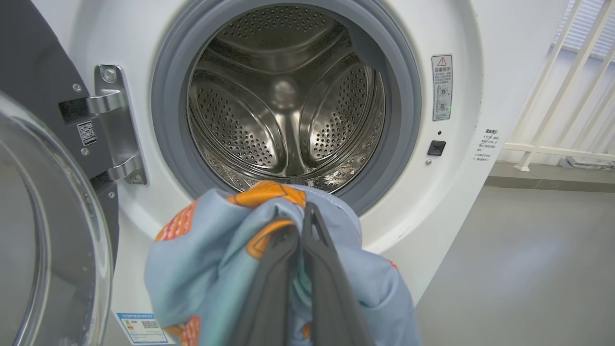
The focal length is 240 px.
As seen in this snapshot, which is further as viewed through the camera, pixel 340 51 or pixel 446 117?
pixel 340 51

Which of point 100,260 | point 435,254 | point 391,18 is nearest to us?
point 100,260

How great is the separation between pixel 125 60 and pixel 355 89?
48.3cm

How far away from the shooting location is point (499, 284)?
2.187 feet

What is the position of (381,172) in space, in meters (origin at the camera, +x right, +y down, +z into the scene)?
(0.110, 0.008, 0.341)

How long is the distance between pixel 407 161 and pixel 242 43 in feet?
1.300

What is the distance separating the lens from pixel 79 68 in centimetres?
22.5

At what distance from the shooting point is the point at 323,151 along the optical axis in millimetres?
660

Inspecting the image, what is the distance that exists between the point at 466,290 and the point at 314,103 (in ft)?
2.161

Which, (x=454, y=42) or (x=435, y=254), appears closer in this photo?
(x=454, y=42)

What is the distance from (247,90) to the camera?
54.5 centimetres

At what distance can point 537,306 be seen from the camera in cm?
60.6

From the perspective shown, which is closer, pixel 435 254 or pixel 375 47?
pixel 375 47

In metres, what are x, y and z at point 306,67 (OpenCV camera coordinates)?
(0.002, -0.226, 0.536)

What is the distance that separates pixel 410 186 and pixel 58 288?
1.321 feet

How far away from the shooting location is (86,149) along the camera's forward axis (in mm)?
212

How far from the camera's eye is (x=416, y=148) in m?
0.327

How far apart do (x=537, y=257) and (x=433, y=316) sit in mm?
535

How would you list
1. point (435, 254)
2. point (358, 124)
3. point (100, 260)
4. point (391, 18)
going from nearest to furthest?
1. point (100, 260)
2. point (391, 18)
3. point (435, 254)
4. point (358, 124)

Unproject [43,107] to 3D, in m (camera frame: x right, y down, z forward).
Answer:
(-0.198, -0.045, 0.169)

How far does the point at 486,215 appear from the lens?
97.0cm

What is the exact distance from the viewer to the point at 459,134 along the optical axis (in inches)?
12.42

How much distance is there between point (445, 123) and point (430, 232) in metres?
0.183
